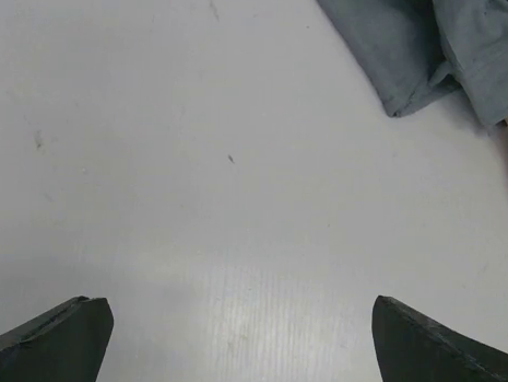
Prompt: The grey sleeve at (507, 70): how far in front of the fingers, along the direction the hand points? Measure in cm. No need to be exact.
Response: roughly 24 cm

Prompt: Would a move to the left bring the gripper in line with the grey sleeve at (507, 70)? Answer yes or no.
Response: no

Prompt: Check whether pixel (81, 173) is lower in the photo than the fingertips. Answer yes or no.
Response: no

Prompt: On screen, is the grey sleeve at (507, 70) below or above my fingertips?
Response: above

